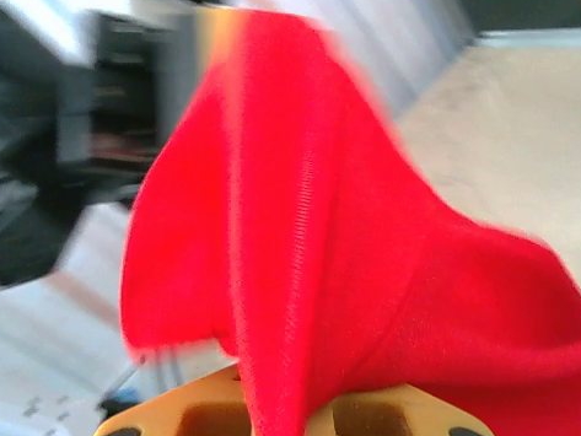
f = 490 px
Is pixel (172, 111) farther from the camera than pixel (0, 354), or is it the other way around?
Pixel (0, 354).

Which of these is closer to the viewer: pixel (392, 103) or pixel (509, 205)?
Pixel (509, 205).

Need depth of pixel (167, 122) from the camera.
21.2 cm.

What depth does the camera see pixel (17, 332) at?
75.3 cm.

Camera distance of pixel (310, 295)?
6.8 cm.

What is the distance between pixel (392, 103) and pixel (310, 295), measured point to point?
85.0 cm.

